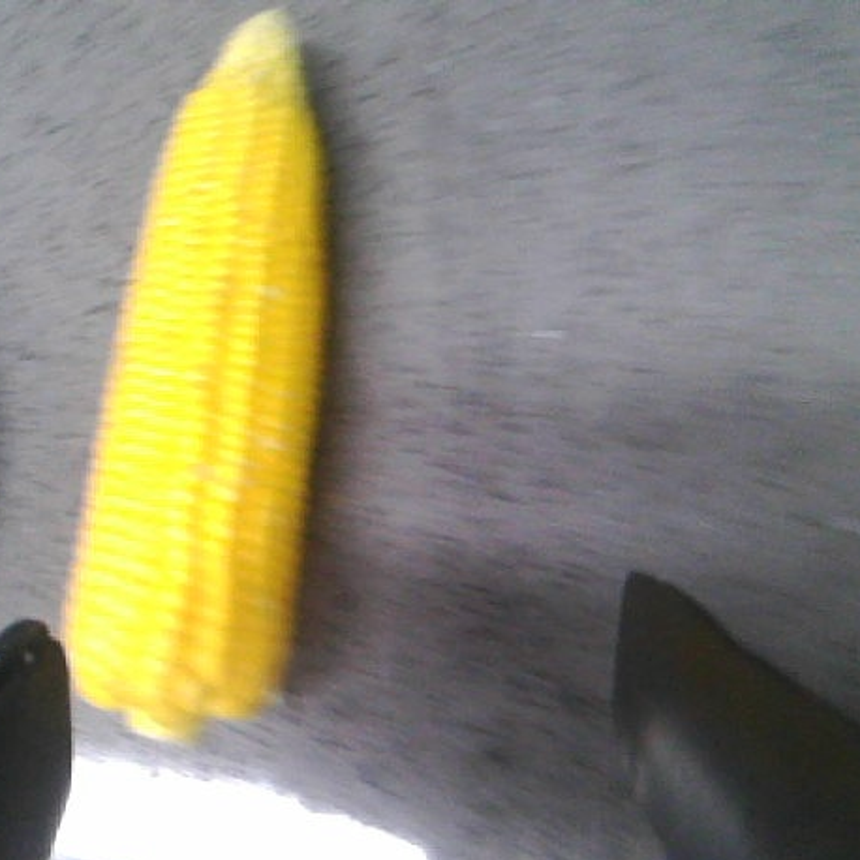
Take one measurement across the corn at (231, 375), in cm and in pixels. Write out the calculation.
Physical size ≈ 4.8 cm
Edge pixels: (113, 359), (316, 388)
Apparent size = √((316 − 113)² + (388 − 359)²) = 205 px
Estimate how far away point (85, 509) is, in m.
0.247
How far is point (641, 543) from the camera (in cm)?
22.5
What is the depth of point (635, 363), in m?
0.236
